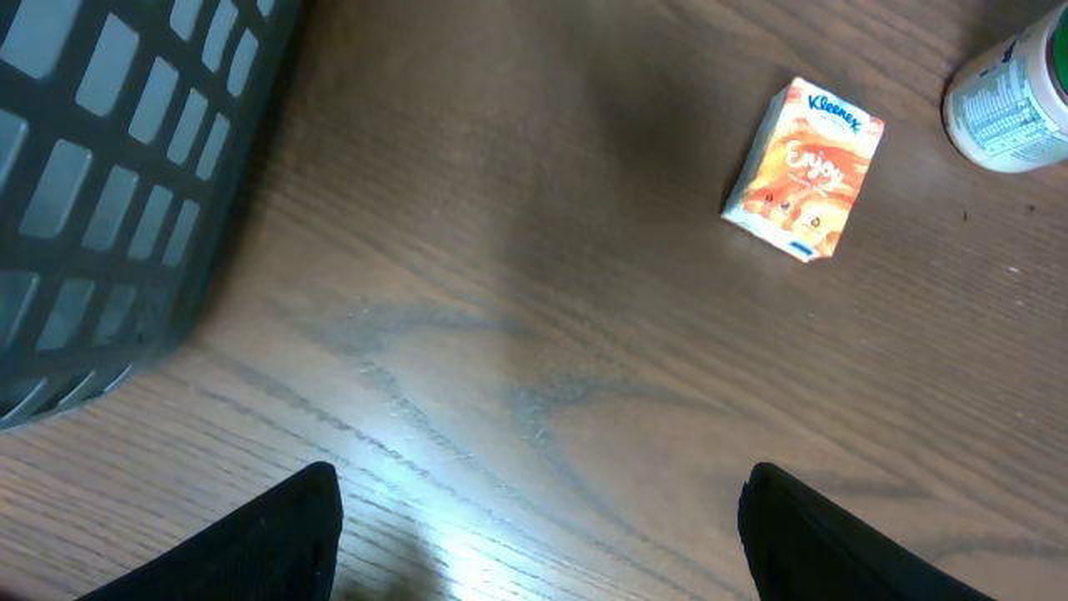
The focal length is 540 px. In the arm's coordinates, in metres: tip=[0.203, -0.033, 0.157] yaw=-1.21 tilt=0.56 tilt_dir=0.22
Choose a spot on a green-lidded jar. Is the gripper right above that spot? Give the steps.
Green-lidded jar: at (1007, 94)
Where the gripper would land: (505, 404)
Offset right in the picture ≈ 0.232 m
Offset up in the picture ≈ 0.147 m
Picture right, in the arm's axes = (cos(yaw), sin(yaw)) = (cos(-1.21), sin(-1.21)) = (0.353, -0.936)
Picture up, in the arm's axes = (-sin(yaw), cos(yaw)) = (0.936, 0.353)
Move = offset right * picture right + offset up * picture up = 0.232 * (0.353, -0.936) + 0.147 * (0.936, 0.353) = (0.219, -0.165) m
New position = tip + move = (0.203, -0.033) + (0.219, -0.165) = (0.422, -0.198) m
Length of the move = sqrt(0.219^2 + (-0.165)^2) = 0.274 m
Lined up (within 0.02 m)? 0.274 >= 0.02, so no
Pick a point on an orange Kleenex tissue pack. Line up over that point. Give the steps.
Orange Kleenex tissue pack: at (795, 192)
Where the gripper would land: (505, 404)
Offset right in the picture ≈ 0.132 m
Offset up in the picture ≈ 0.099 m
Picture right, in the arm's axes = (cos(yaw), sin(yaw)) = (cos(-1.21), sin(-1.21)) = (0.353, -0.936)
Picture up, in the arm's axes = (-sin(yaw), cos(yaw)) = (0.936, 0.353)
Move = offset right * picture right + offset up * picture up = 0.132 * (0.353, -0.936) + 0.099 * (0.936, 0.353) = (0.139, -0.089) m
New position = tip + move = (0.203, -0.033) + (0.139, -0.089) = (0.342, -0.122) m
Length of the move = sqrt(0.139^2 + (-0.089)^2) = 0.165 m
Lined up before moving (within 0.02 m)? 0.165 >= 0.02, so no
